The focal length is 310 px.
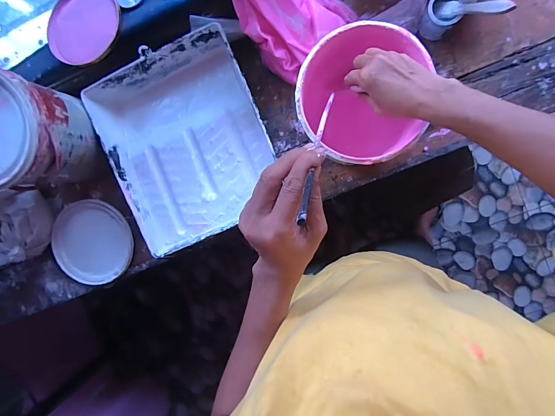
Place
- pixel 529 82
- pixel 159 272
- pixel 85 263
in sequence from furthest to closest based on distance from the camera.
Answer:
pixel 159 272
pixel 85 263
pixel 529 82

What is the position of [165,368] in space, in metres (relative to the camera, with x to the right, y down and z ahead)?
(-0.508, 0.729, 1.446)

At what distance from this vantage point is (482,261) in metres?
1.256

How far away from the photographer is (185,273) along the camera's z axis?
149.3 centimetres

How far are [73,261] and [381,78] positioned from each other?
71.0cm

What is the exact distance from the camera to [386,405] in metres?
0.194

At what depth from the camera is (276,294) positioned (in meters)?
0.311

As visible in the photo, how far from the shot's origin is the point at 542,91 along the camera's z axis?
53.5cm

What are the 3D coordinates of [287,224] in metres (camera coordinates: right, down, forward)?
(0.008, 0.013, 0.246)

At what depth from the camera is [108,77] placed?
58.3cm

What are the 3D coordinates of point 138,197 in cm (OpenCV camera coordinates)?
(-26.8, -2.0, 61.9)

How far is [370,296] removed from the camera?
30.6 cm

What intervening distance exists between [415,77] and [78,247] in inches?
28.20

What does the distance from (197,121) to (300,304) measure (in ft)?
1.359

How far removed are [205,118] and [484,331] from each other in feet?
1.799

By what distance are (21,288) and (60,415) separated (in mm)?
562

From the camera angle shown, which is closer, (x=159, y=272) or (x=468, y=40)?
(x=468, y=40)

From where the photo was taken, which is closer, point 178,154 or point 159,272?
point 178,154

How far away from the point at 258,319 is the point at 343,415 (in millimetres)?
135

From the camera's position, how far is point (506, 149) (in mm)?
303

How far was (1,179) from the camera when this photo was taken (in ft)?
1.575

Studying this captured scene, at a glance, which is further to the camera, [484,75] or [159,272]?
[159,272]

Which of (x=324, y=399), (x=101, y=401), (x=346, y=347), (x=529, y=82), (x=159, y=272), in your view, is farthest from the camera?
(x=159, y=272)
